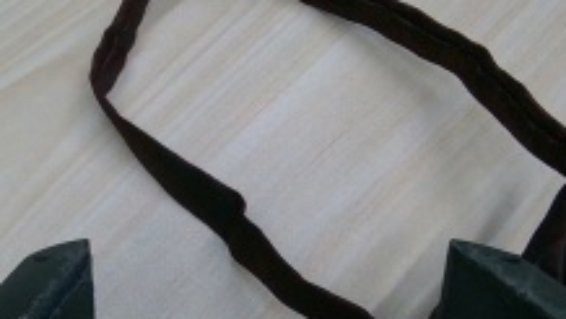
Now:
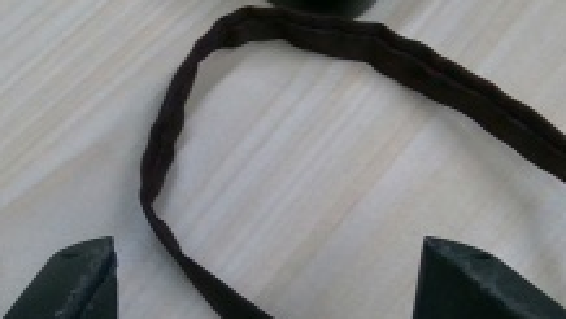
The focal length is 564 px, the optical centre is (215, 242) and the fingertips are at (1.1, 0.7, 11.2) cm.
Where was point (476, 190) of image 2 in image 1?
[380, 87]
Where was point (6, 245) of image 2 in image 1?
out of view
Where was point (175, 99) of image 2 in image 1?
[126, 13]
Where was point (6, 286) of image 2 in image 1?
out of view
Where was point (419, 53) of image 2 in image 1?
out of view
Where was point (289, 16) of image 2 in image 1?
out of view
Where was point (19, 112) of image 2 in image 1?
[3, 33]
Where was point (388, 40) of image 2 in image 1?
out of view
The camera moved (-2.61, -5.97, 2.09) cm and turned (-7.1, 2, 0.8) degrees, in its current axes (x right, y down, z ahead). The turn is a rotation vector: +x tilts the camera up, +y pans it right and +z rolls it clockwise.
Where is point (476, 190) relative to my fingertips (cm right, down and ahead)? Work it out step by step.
Same point in image 1: (380, 87)
Lens distortion: small
Corrected for the turn = (380, 87) rotated by (7.1, -2, -0.8) degrees = (363, 8)
Disparity in y = 8 - 190 = -182 px
Pixels from centre = 8 - 242 = -234 px
Depth = (focal length · move down - pixels from centre · move ahead) / disparity = (564 · (-5.97) - (-234) · 2.09) / (-182) = (-3367.08 - (-489.06)) / (-182) = -2878.02 / (-182) = 15.8 cm
Right of the camera = (x - centre x) · depth / focal length = (476 - 215) · 15.8 / 564 = 7.3 cm
Down from the camera = (y - centre y) · depth / focal length = (190 - 242) · 15.8 / 564 = -1.5 cm
Offset = (right, down, depth) - fingertips = (7.3, -1.5, 15.8) - (1.1, 0.7, 11.2) = (6.2, -2.2, 4.6) cm
Would closing now pinch that exact spot? no
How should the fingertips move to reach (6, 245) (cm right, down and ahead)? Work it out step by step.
Same point in image 1: out of view, so can't triangulate
Depth ≈ 15.5 cm
Right of the camera = (x - centre x) · depth / focal length = (6 - 215) · 15.5 / 564 = -5.7 cm
Down from the camera = (y - centre y) · depth / focal length = (245 - 242) · 15.5 / 564 = 0.1 cm
Offset = (right, down, depth) - fingertips = (-5.7, 0.1, 15.5) - (1.1, 0.7, 11.2) = (-6.8, -0.6, 4.3) cm
Would closing now pinch that exact spot? no
